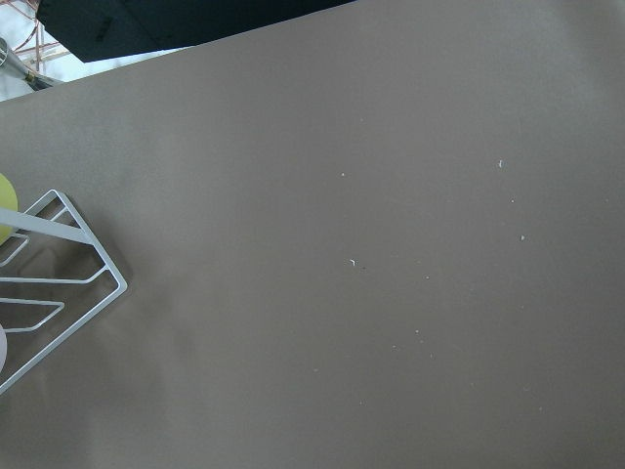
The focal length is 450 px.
<question>Depth to point (338, 410), please.</question>
<answer>around 40.8 cm</answer>
<question>Depth check: which is nearer the camera, point (103, 119) or point (242, 436)?</question>
<answer>point (242, 436)</answer>
<question>need distance point (484, 409) to point (372, 321)</question>
<answer>around 12.1 cm</answer>
